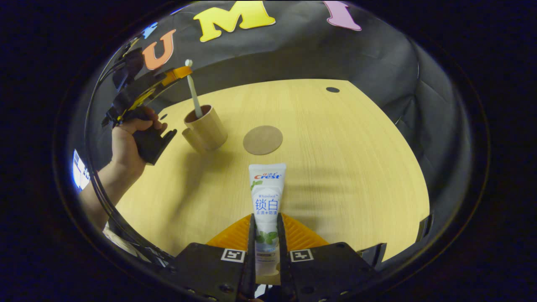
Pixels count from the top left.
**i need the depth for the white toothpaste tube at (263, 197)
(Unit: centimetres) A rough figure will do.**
15 cm.

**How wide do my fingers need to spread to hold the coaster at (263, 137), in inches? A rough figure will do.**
4 in.

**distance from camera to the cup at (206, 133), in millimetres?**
293 mm.

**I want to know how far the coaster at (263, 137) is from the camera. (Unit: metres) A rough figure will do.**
0.33 m.

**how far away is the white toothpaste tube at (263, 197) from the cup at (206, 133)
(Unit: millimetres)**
234 mm.

